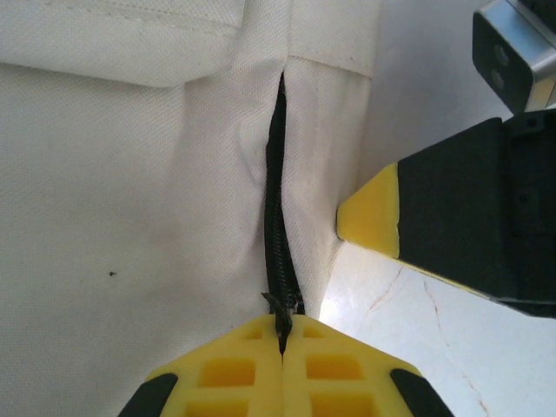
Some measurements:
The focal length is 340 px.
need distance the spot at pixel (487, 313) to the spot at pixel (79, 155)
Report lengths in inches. 8.5in
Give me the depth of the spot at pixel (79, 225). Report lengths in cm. 10.8cm
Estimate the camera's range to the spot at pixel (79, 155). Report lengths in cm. 10.6cm
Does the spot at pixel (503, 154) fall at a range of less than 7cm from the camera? no
